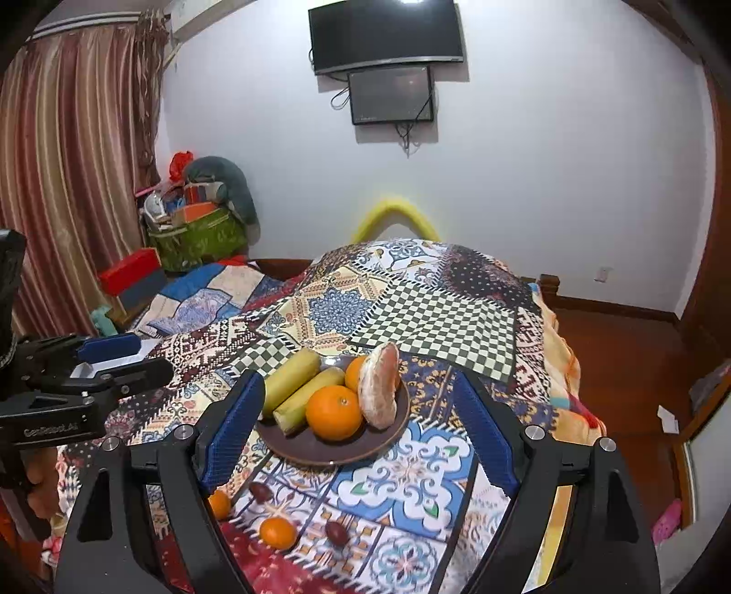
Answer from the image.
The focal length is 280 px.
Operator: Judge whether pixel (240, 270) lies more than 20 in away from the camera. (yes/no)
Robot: Yes
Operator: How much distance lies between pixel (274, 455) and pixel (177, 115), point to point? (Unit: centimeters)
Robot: 226.2 cm
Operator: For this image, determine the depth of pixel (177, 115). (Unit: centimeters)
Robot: 140.6 cm
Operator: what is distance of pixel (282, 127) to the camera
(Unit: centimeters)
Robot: 131.7 cm
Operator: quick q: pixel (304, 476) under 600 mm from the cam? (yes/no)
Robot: Yes
